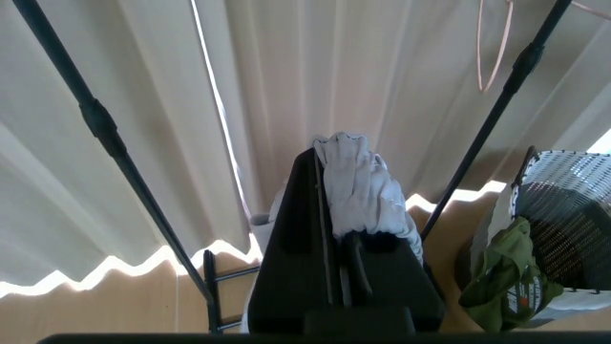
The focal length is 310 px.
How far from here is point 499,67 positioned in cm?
79.1

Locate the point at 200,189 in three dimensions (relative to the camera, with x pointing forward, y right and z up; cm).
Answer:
(92.2, -30.6, -5.4)

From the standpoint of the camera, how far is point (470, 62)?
0.763 metres

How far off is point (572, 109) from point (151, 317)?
1.532m

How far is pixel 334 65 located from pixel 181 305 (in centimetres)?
91.8

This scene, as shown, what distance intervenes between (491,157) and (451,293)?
19.92 inches

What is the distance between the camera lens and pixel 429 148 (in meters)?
0.997

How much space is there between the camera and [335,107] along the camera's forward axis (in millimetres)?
779

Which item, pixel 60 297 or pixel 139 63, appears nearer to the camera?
pixel 139 63

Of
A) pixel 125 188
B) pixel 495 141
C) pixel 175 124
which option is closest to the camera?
pixel 175 124

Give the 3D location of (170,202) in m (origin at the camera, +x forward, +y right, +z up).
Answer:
(0.889, -0.380, -0.088)

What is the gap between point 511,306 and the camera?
0.719 metres

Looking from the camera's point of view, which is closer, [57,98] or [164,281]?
[57,98]

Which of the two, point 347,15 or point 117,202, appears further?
point 117,202

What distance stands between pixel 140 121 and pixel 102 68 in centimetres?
14.0

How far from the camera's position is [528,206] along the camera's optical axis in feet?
3.473

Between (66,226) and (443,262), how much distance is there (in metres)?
1.253

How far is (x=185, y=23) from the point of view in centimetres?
50.9

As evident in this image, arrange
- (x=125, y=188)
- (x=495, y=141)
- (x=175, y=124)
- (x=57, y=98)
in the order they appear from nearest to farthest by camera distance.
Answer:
1. (x=57, y=98)
2. (x=175, y=124)
3. (x=125, y=188)
4. (x=495, y=141)

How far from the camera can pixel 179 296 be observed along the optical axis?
1075 millimetres

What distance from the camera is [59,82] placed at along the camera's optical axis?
564mm

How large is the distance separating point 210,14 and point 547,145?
1.238 meters

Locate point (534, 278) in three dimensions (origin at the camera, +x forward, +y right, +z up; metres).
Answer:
(0.663, 0.491, -0.229)
